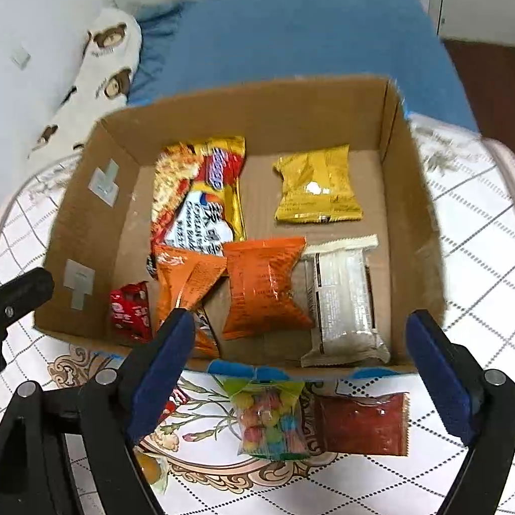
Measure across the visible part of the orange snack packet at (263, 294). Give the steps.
True size ≈ 9.1 cm
Endpoints: (259, 240), (267, 331)
Apparent size = √((267 − 259)² + (331 − 240)²) = 91 px
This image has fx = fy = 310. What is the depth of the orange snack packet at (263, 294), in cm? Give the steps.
Depth = focal length × true size ÷ apparent size = 310 × 9.1 ÷ 91 = 31.0 cm
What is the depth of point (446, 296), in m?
0.182
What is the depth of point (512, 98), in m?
1.213
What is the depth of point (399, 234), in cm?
28.6
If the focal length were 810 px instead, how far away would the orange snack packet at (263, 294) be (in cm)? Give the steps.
Depth = focal length × true size ÷ apparent size = 810 × 9.1 ÷ 91 = 81.0 cm
